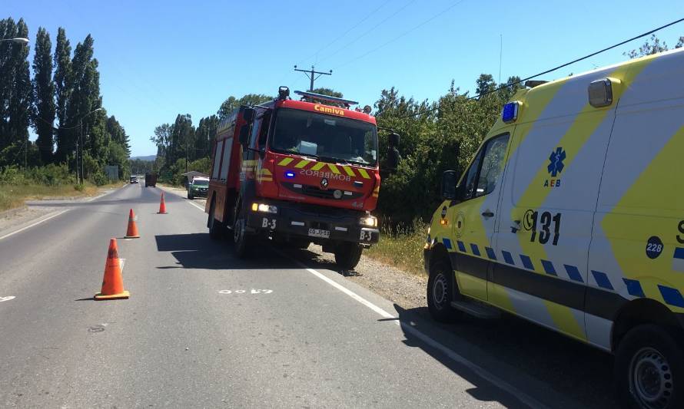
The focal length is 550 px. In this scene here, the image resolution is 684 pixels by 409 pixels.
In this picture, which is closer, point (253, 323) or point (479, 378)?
point (479, 378)

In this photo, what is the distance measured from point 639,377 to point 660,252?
0.91 metres

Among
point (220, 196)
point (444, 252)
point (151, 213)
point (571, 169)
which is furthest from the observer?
point (151, 213)

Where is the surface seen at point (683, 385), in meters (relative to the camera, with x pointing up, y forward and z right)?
(-1.13, 3.46, 2.13)

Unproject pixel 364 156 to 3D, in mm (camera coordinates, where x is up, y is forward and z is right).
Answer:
(940, 10773, 440)

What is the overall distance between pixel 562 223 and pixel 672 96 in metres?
1.28

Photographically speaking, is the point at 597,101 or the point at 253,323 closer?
the point at 597,101

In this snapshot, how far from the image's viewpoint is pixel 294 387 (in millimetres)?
4406

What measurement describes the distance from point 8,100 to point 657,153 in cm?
7065

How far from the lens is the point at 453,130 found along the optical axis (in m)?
16.3

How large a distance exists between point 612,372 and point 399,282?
4.86 meters

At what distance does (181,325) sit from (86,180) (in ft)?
239

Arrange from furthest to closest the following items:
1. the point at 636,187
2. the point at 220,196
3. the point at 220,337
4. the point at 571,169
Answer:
the point at 220,196
the point at 220,337
the point at 571,169
the point at 636,187

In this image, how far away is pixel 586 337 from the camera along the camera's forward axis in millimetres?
4387

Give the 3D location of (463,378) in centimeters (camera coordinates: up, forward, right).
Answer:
(-150, 477, 104)

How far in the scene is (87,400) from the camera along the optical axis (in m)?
4.04

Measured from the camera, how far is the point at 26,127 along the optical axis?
63.6 meters

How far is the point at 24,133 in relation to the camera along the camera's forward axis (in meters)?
63.1

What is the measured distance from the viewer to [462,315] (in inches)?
262

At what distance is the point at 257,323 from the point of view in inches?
250

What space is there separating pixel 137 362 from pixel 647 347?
4.08 metres

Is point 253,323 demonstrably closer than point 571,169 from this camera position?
No

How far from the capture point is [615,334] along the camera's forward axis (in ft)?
13.6
